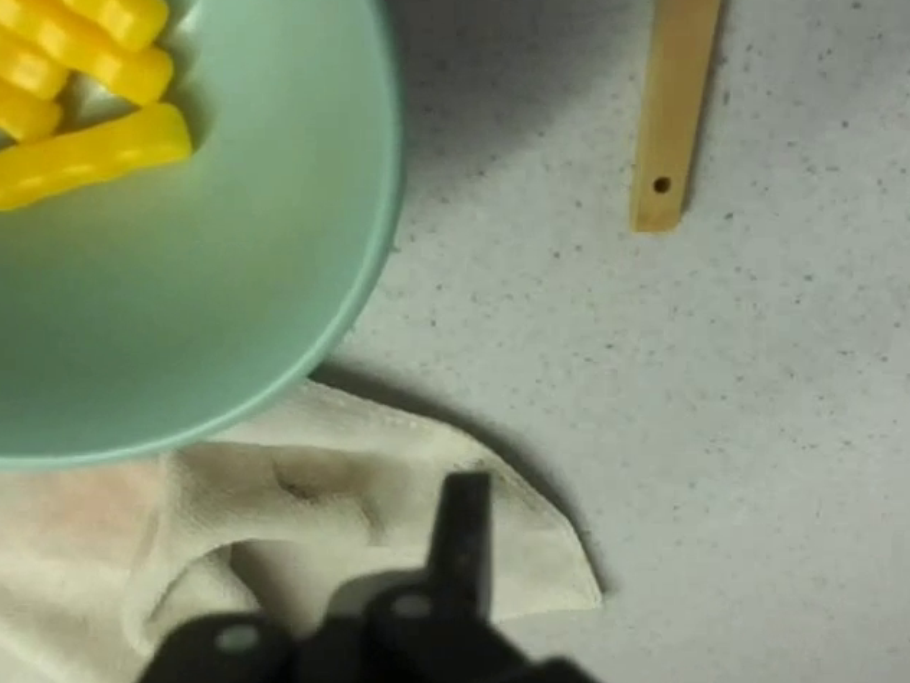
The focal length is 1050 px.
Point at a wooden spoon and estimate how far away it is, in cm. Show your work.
Pixel: (690, 23)
Opposite edges: (648, 42), (716, 51)
Apparent span = √((716 - 648)² + (51 - 42)²) = 69 px
Physical span ≈ 1.8 cm
Depth = focal length × physical span / apparent span = 1050 × 1.8 / 69 = 27.4 cm
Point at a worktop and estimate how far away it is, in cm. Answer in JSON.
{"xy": [896, 222], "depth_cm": 31.8}
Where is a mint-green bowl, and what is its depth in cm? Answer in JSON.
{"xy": [248, 252], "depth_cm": 24.4}
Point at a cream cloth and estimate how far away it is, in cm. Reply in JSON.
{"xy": [33, 592], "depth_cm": 40.5}
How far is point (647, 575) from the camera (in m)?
0.421
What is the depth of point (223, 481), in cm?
33.6
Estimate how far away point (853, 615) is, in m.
0.445
